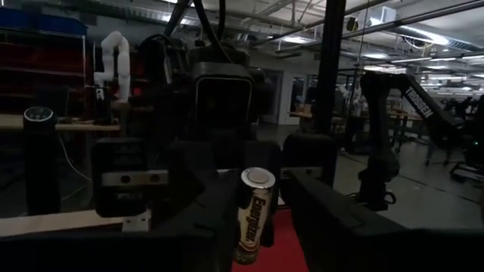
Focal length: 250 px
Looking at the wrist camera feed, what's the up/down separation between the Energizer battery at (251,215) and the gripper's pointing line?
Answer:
down by 0.008 m
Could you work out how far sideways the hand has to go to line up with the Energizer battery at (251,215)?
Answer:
left by 0.007 m
